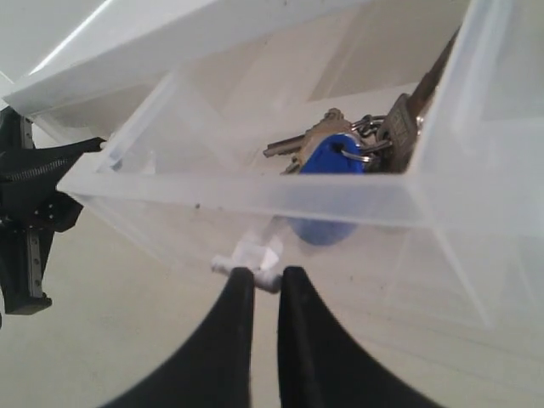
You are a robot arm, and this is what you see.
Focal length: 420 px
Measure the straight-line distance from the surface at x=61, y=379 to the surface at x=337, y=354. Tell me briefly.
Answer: ~46.0 centimetres
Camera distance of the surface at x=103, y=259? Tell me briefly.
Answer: Somewhere near 55.8 centimetres.
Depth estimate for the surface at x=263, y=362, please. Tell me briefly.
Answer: Depth: 31.7 centimetres.
